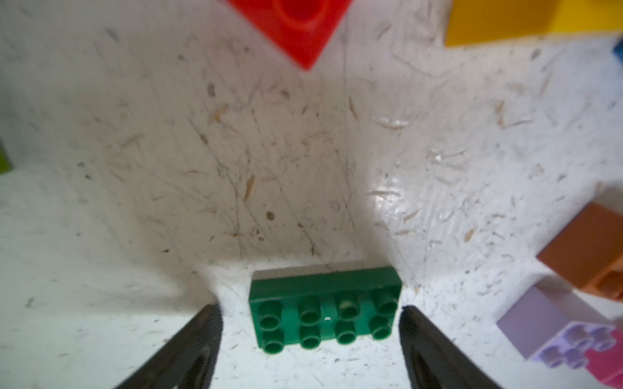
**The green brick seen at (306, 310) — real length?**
6.0 centimetres

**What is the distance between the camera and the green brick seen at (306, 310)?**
8.5 centimetres

